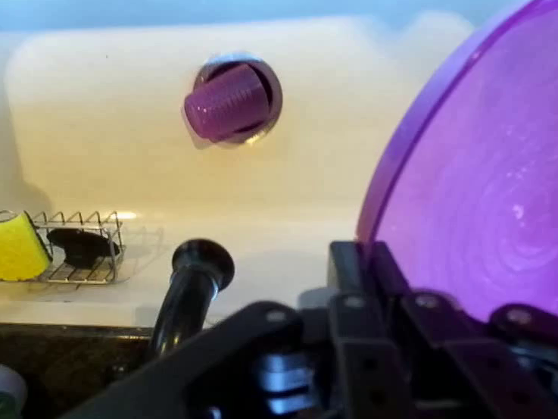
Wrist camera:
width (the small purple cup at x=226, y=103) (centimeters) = 7.2
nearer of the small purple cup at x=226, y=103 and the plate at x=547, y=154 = plate
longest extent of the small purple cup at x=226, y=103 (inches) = 4.0
